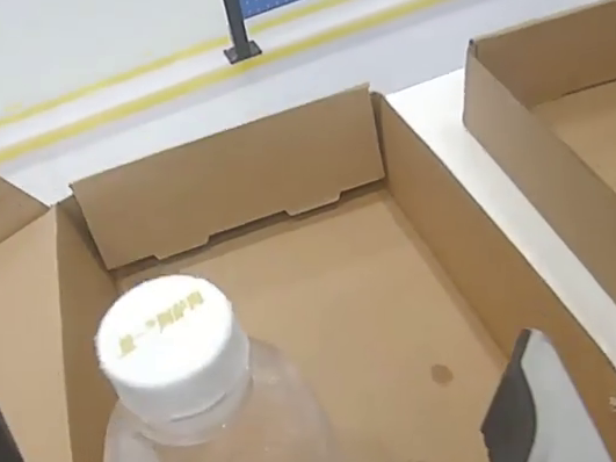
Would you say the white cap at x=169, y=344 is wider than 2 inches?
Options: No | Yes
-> No
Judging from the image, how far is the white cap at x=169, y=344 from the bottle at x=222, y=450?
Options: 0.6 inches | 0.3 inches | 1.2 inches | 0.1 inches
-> 1.2 inches
